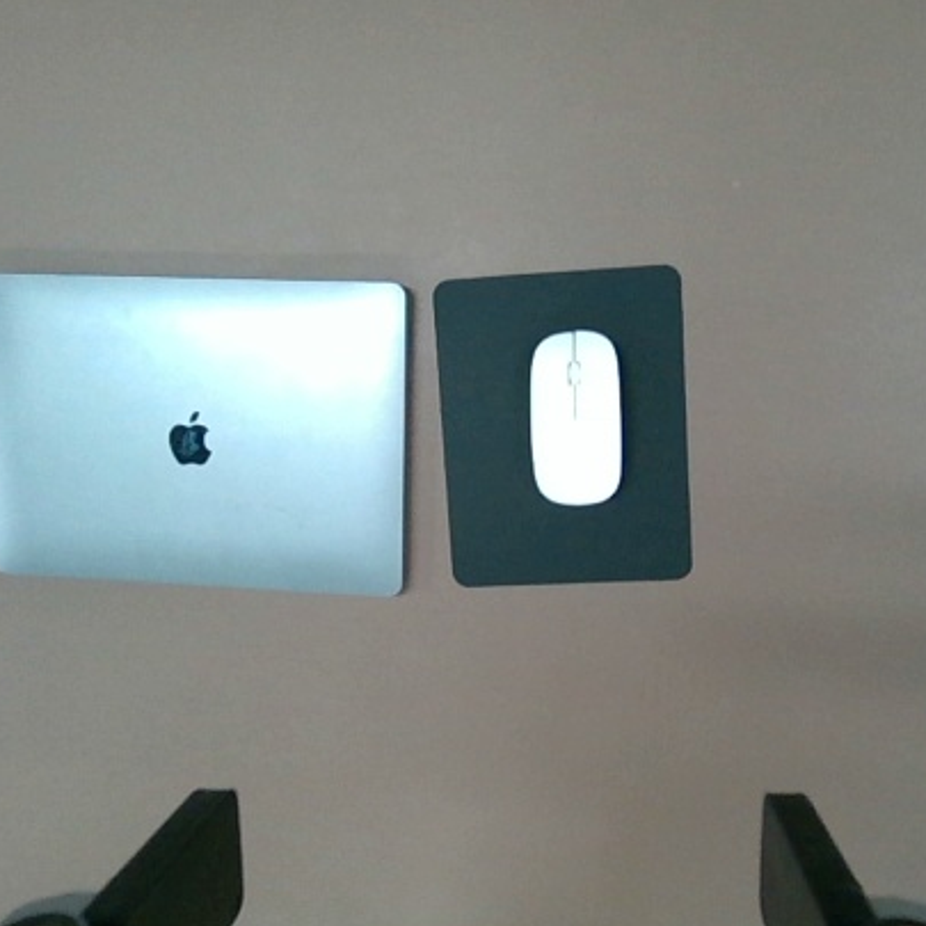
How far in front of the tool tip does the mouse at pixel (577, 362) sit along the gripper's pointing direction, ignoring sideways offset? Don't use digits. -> Four hundred twenty-four millimetres.
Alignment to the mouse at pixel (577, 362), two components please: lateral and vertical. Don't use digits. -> Twenty-three millimetres right, then one hundred seventeen millimetres up.
